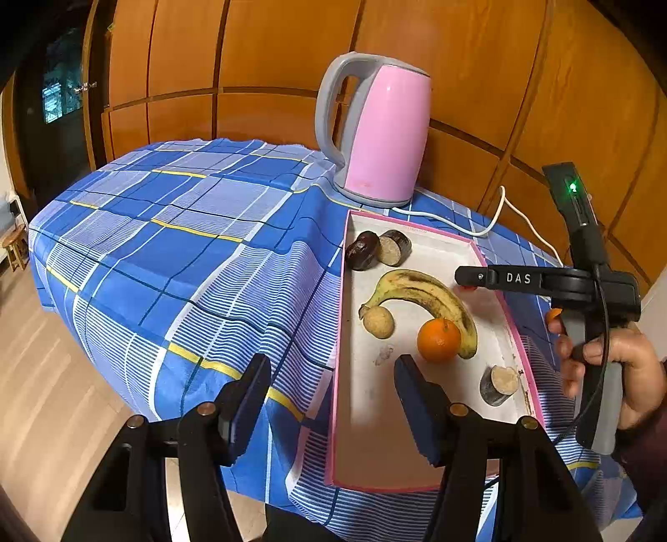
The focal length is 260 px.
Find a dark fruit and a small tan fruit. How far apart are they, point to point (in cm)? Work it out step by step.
Dark fruit: at (362, 255), depth ≈ 25.5 cm
Small tan fruit: at (378, 322), depth ≈ 20.8 cm
Difference across the image ≈ 6.2 cm
Depth difference = 25.5 - 20.8 = 4.7 cm
Total distance = √(difference across the image² + depth difference²) = √(6.2² + 4.7²) = 7.8 cm
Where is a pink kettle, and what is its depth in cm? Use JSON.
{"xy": [384, 134], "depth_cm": 31.4}
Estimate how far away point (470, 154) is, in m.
0.439
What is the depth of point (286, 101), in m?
0.497
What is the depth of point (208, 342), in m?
0.190
